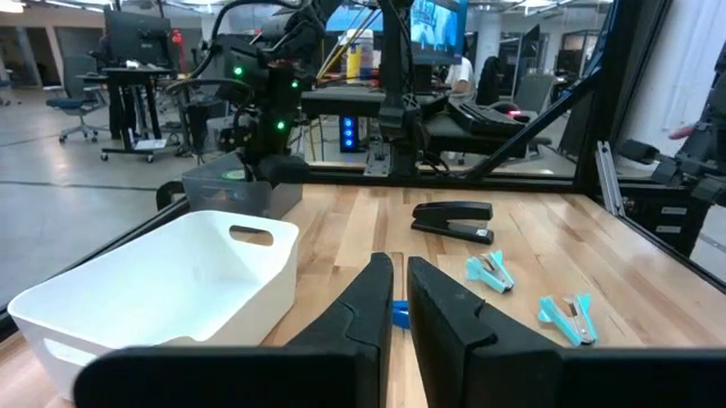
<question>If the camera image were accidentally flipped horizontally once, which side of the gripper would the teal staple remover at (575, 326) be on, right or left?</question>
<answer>left</answer>
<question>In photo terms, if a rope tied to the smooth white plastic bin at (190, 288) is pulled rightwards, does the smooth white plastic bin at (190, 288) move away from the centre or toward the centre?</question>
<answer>toward the centre</answer>
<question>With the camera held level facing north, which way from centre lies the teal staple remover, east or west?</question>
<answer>east</answer>
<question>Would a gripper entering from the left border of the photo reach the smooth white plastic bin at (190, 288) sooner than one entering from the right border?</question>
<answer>yes</answer>
